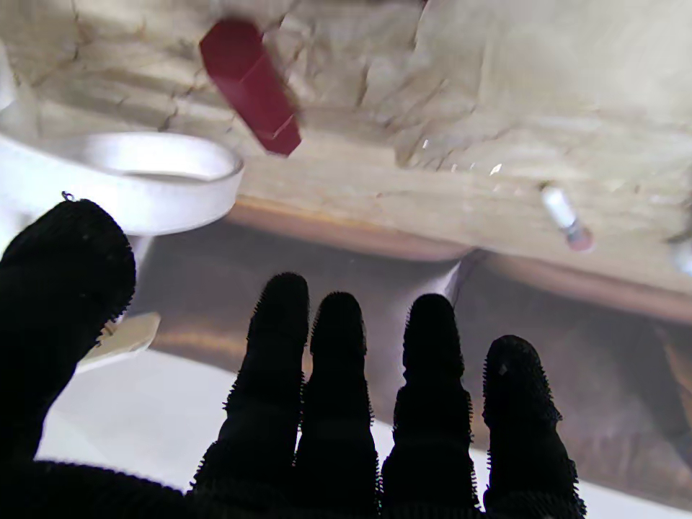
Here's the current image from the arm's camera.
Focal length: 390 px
1. In three-dimensional space, how far apart are the red lipstick seen at column 250, row 85 and the surface at column 367, row 114?
Roughly 5.6 cm in a straight line.
2. Guess how far the red lipstick seen at column 250, row 85 is from the lens.
It's about 15.1 cm away.
3. Tell me if the surface at column 375, row 40 is farther away than the surface at column 367, row 114. Yes or no?
No
4. Which one's nearer, the surface at column 625, row 400 or the surface at column 301, row 95?
That would be the surface at column 301, row 95.
5. Please tell me the depth of the surface at column 663, row 190 as seen from the camera.
That's 18.8 cm.
